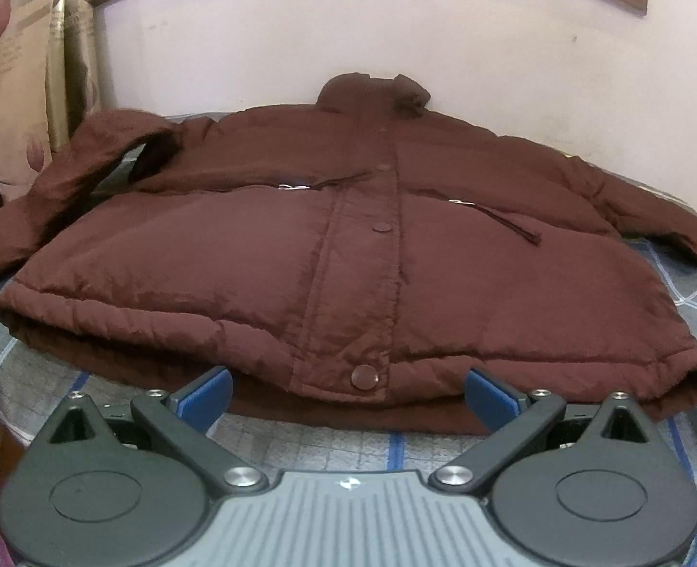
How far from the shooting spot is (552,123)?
552mm

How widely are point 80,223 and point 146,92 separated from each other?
1.770ft

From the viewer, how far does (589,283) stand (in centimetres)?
23.0

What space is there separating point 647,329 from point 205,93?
80.3 cm

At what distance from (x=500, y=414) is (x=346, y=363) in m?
0.108

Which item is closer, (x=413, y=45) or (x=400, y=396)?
(x=400, y=396)

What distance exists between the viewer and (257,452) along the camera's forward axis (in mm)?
176

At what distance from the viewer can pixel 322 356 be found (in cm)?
19.4

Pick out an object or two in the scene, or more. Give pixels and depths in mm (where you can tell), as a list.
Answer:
- grey checked bedcover (39, 376)
- puffy maroon quilted jacket (353, 262): 244 mm

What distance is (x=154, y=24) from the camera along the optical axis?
0.532 m

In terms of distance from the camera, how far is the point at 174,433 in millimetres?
66

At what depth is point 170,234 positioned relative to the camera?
10.05 inches

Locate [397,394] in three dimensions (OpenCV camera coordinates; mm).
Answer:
(27, 60, 189)

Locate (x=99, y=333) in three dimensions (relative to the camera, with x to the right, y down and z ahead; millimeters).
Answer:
(-154, 30, 183)

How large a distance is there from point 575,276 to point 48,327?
405 mm

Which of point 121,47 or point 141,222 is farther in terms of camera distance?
point 121,47

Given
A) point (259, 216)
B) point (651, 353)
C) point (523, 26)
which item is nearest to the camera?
point (651, 353)

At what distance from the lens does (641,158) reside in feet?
1.729
